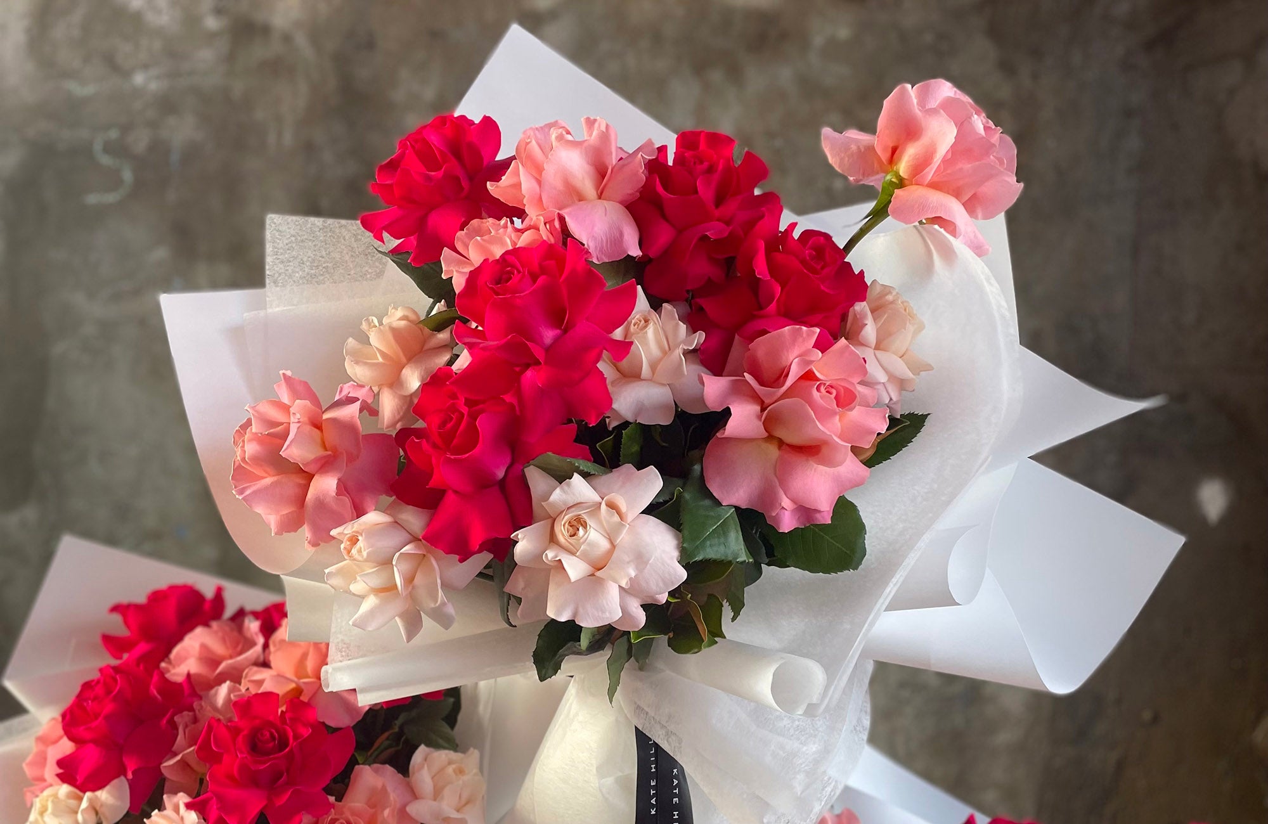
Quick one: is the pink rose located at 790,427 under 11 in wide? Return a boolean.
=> True
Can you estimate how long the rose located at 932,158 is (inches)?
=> 5.2 in
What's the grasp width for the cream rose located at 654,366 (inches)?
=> 2.7 in
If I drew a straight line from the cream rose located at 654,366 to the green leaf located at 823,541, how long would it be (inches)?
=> 6.0 in
